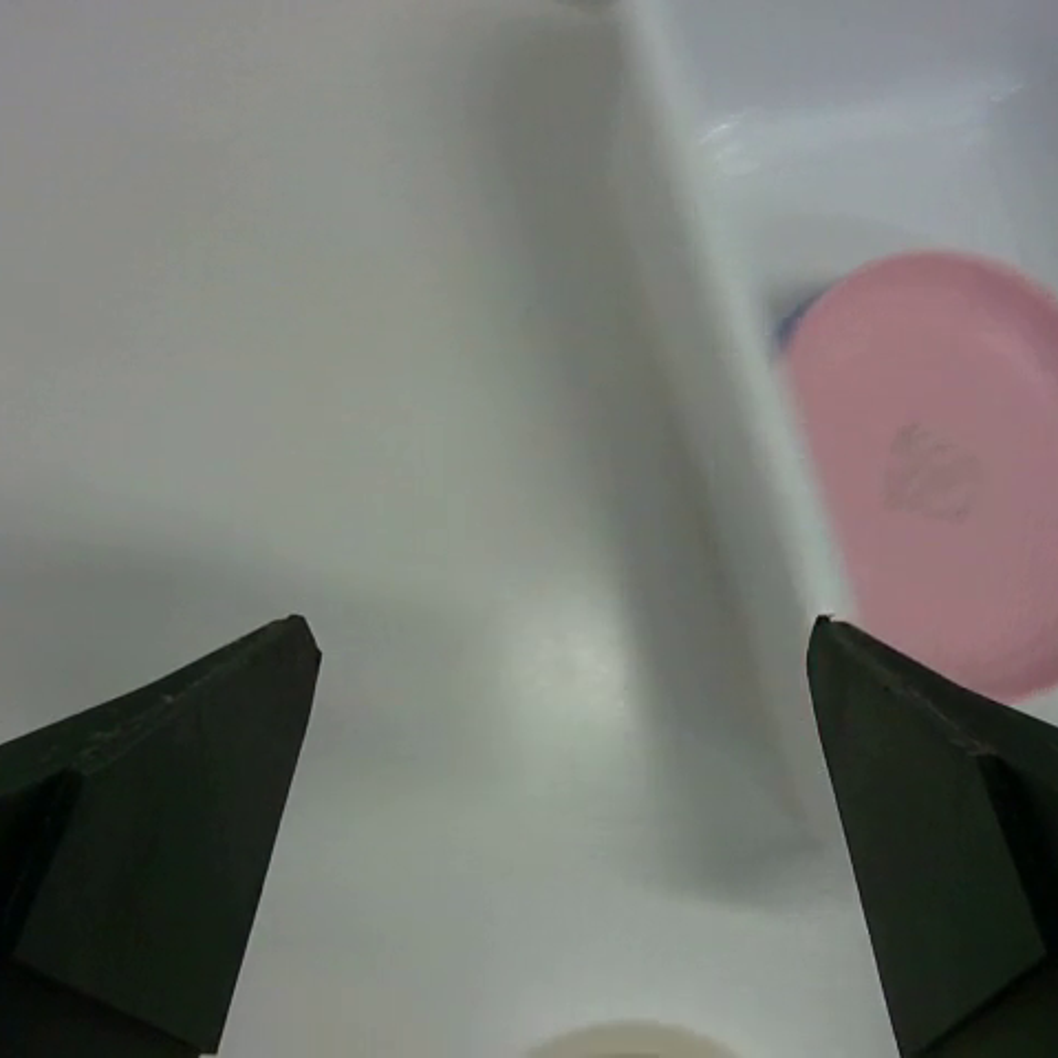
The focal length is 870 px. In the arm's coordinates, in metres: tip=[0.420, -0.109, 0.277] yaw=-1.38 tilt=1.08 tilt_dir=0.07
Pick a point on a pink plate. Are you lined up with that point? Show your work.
Pink plate: pixel (975, 472)
Spot straight below the gripper: (457, 679)
Offset right in the image ~ 0.247 m
Offset up in the image ~ 0.098 m
Image right, in the arm's axes = (cos(yaw), sin(yaw)) = (cos(-1.38), sin(-1.38)) = (0.190, -0.982)
Image up, in the arm's axes = (-sin(yaw), cos(yaw)) = (0.982, 0.190)
Move = offset right * image right + offset up * image up = 0.247 * (0.190, -0.982) + 0.098 * (0.982, 0.190) = (0.143, -0.224) m
Target = tip + move = (0.420, -0.109) + (0.143, -0.224) = (0.563, -0.333) m
Distance to move = sqrt(0.143**2 + (-0.224)**2) = 0.266 m
Lined up (within 0.02 m)? 0.266 >= 0.02, so no
